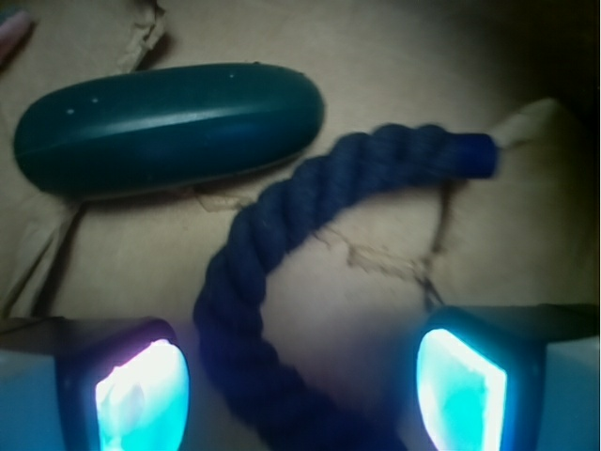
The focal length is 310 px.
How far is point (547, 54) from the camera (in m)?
0.090
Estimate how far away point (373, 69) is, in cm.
9.0
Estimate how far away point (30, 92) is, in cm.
7.7
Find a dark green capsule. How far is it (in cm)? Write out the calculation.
Position in the image: (169, 127)
Edge pixels: (159, 69), (178, 184)
Size in the image = sqrt((178 - 159)^2 + (184 - 69)^2) = 117 px
True size ≈ 2.5 cm
Distance from the camera = focal length * true size / size in the image = 310 * 2.5 / 117 = 6.6 cm
